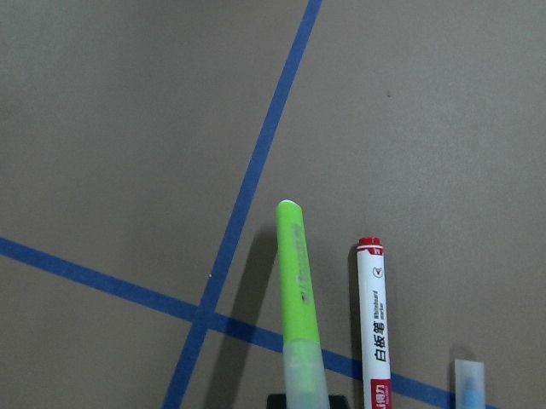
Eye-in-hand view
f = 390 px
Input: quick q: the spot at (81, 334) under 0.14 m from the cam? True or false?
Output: False.
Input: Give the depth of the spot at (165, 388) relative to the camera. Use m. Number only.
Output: 0.227
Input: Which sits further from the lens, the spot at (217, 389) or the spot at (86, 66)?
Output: spot at (86, 66)
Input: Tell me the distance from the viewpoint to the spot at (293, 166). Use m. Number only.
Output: 0.264
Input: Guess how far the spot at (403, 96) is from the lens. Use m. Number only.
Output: 0.279
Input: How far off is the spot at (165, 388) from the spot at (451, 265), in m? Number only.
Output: 0.187
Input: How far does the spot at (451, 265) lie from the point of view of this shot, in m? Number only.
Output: 0.246
